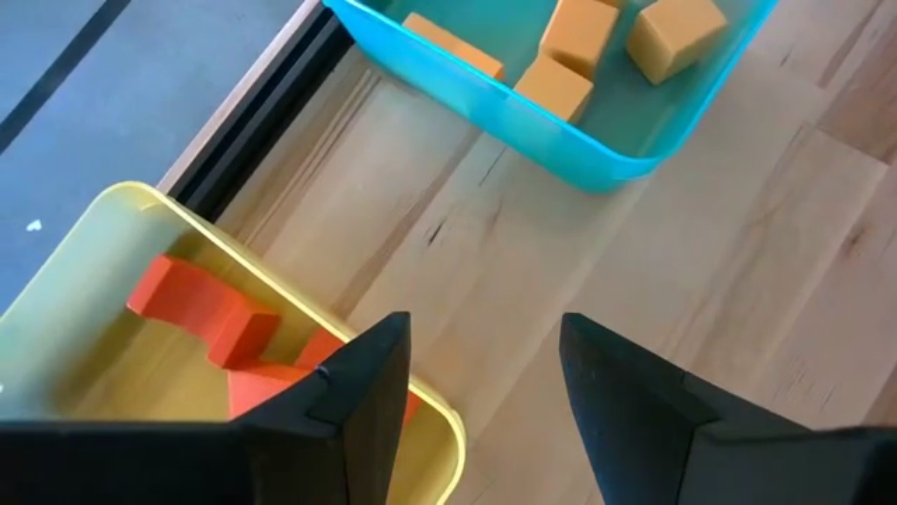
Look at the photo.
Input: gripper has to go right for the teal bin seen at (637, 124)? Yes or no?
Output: yes
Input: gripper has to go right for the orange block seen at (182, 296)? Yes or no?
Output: no
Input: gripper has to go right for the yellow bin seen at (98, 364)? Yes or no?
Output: no
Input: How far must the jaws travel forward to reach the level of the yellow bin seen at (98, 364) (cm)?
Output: 11.0 centimeters
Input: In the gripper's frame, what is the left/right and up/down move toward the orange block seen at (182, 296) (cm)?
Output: left: 14.3 centimeters; down: 3.9 centimeters
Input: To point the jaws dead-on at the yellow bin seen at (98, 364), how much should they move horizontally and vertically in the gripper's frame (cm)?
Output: left: 20.0 centimeters; down: 8.1 centimeters
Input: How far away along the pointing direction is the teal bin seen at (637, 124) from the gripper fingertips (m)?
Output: 0.152 meters
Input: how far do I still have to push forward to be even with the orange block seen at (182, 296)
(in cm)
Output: 10.6 centimeters
